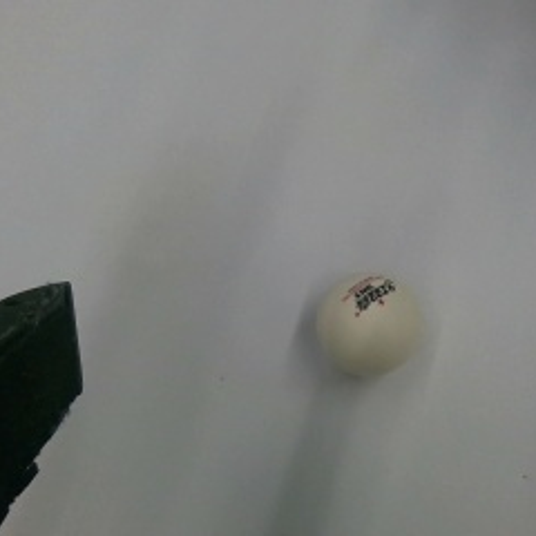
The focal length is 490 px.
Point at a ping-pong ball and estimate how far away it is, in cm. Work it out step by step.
Pixel: (369, 320)
Edges: (322, 347), (416, 300)
Size in the image = √((416 − 322)² + (347 − 300)²) = 105 px
Real size ≈ 3.9 cm
Distance from the camera = focal length × real size / size in the image = 490 × 3.9 / 105 = 18.2 cm
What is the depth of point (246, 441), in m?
0.209
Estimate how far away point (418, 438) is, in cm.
19.8
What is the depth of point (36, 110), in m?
0.280
